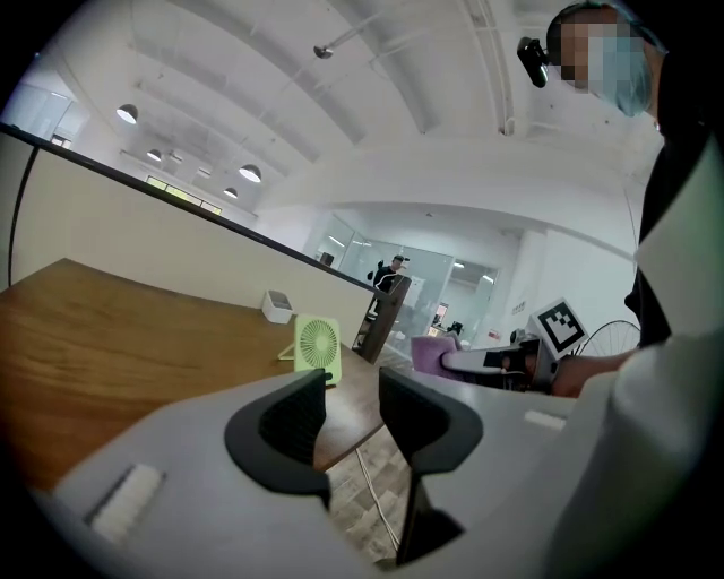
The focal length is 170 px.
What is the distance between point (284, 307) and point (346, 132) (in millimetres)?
3938

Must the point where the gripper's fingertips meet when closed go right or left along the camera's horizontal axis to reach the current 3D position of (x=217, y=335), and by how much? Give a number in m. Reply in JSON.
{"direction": "left", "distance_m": 0.362}

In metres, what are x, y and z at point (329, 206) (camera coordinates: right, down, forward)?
(-0.576, -1.612, 3.209)

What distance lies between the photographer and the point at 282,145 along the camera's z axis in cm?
328.1

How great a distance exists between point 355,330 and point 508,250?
11.494ft

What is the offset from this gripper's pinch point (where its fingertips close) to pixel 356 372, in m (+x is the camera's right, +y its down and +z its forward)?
(-0.013, 0.220, 0.396)

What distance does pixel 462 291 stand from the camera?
3.625 meters

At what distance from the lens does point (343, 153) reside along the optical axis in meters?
3.302

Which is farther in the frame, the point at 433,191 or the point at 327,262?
the point at 327,262

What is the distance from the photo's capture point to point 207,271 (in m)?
0.466

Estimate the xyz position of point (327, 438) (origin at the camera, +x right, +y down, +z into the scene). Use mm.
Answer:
(-52, 255, 228)

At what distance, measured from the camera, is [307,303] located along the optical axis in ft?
2.753

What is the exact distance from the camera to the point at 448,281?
3449 millimetres

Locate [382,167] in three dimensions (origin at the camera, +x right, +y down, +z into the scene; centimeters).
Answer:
(40.1, -195.6, 246.0)

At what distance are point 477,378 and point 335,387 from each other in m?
0.325

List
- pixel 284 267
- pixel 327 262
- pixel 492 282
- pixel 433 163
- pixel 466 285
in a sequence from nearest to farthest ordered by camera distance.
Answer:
pixel 284 267
pixel 433 163
pixel 327 262
pixel 492 282
pixel 466 285

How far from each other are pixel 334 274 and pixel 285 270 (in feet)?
0.951

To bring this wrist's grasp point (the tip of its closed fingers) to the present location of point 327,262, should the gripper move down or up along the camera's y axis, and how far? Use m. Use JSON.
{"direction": "up", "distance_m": 0.440}

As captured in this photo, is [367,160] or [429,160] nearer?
[429,160]

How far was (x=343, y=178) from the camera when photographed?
300.6 cm

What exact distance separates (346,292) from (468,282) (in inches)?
143.47

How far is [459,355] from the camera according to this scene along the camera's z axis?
0.638ft

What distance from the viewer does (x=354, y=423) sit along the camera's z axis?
0.939 ft

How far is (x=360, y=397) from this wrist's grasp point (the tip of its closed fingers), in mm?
353

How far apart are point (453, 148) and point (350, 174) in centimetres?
184.8

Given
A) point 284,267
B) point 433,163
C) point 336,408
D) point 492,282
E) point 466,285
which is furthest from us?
point 466,285

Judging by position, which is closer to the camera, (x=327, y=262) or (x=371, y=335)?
(x=371, y=335)
